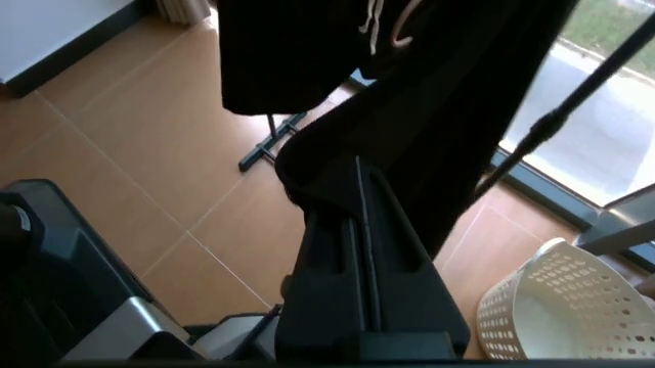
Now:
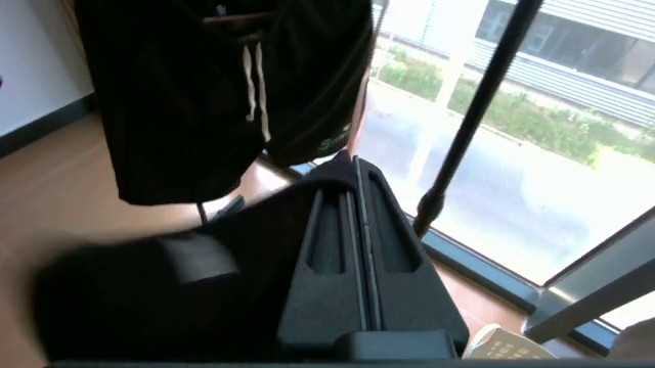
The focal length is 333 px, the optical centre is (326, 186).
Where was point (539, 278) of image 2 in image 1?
[600, 200]
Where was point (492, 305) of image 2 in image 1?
[547, 221]
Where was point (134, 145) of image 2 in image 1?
[242, 59]
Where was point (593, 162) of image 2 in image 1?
out of view
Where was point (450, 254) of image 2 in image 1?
[511, 171]
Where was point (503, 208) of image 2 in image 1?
[579, 128]
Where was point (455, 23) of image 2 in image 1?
out of view
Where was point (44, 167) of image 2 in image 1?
[112, 74]
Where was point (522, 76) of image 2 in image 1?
out of view
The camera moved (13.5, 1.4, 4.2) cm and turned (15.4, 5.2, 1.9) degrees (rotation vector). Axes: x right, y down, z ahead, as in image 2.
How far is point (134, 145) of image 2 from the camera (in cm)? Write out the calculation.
Match in image 1: (242, 59)
Lens distortion: small
Corrected for the turn = (242, 59) rotated by (-15.4, -5.2, -1.9) degrees = (213, 155)
Parallax in x = 213 - 134 = 79 px
Pixels from centre = 213 - 326 = -113 px
Depth = (focal length * move right - pixels from centre * move ahead) / parallax = (333 * 13.5 - (-113) * 4.2) / 79 = (4495.5 - (-474.6)) / 79 = 4970.1 / 79 = 62.9 cm
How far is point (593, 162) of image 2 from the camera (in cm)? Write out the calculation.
Match in image 1: out of view, so can't triangulate
Estimated depth: about 87.7 cm
